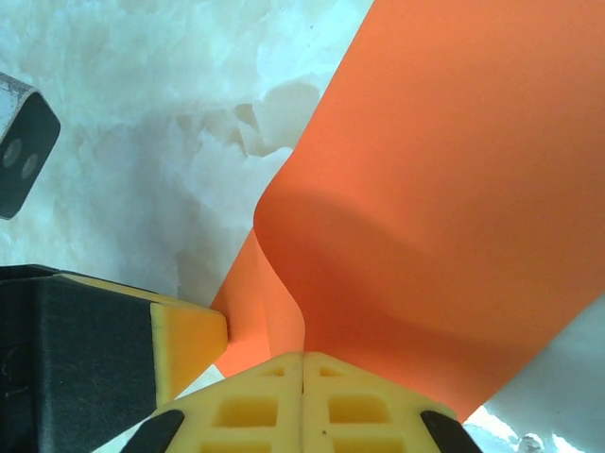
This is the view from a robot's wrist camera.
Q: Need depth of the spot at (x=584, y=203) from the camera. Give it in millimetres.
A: ~87 mm
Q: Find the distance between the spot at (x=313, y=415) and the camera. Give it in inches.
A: ~2.5 in
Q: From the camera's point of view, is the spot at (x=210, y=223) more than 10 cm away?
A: yes
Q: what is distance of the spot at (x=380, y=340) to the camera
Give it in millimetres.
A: ~116 mm
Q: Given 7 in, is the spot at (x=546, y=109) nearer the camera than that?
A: yes
